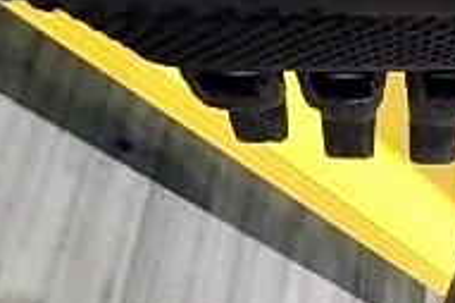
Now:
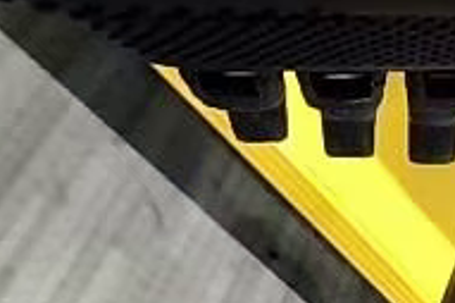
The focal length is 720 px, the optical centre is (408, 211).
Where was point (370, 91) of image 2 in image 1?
on the gripper
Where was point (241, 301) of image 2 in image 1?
[92, 208]
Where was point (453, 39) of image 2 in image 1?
on the gripper
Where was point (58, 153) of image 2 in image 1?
out of view
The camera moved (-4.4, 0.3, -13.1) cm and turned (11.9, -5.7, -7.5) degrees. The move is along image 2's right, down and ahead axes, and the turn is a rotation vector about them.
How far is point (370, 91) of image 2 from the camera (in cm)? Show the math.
Match in image 1: it moves with the camera, so can't triangulate
Depth by eye ≈ 11.7 cm
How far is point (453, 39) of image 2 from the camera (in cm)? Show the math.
Match in image 1: it moves with the camera, so can't triangulate
Depth by eye ≈ 7.9 cm
